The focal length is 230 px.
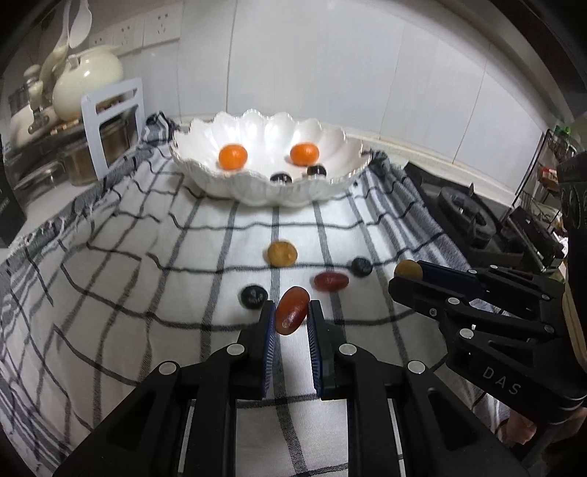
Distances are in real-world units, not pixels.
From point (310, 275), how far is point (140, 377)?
0.175m

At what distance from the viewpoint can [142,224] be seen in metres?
0.231

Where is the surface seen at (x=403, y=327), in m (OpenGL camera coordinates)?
(0.105, -0.073, -0.182)

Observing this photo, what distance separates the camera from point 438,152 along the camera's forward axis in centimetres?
46.1

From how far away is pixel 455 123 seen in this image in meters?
0.392

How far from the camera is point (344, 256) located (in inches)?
9.27

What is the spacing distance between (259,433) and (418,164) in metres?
0.601

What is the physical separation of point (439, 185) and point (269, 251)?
0.316 meters

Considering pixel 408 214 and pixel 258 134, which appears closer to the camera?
pixel 408 214

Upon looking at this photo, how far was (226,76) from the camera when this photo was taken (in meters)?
0.335

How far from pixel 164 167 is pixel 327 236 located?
11.82 inches

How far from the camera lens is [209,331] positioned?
0.160m

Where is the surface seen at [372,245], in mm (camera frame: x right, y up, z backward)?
(92, 4, -243)

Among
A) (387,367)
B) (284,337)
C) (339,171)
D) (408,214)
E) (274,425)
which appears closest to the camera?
(387,367)

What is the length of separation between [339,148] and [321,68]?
7.19 inches

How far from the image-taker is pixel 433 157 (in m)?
0.469

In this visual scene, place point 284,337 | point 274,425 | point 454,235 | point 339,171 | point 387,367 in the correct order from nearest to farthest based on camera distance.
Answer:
point 387,367, point 274,425, point 284,337, point 454,235, point 339,171

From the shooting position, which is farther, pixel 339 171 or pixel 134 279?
pixel 339 171

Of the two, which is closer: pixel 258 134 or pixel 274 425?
pixel 274 425

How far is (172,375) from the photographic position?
58 mm

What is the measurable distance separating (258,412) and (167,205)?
0.844ft

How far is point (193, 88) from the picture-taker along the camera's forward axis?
0.343 meters

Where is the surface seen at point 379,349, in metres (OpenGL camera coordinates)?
(0.075, -0.085, -0.166)
